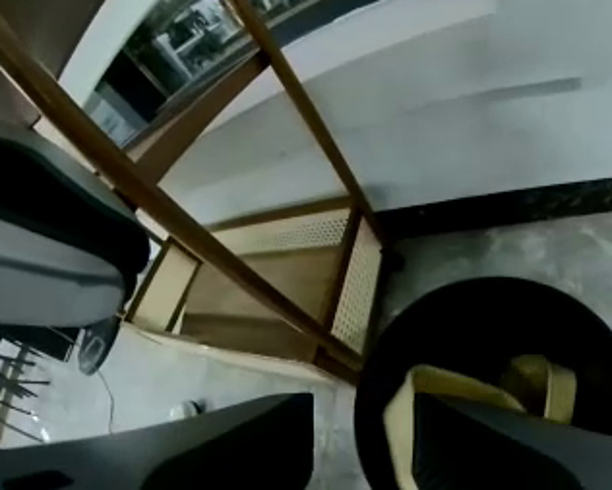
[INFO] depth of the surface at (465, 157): 38.3 cm.
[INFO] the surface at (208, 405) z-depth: 67.4 cm.
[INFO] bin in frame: YES.
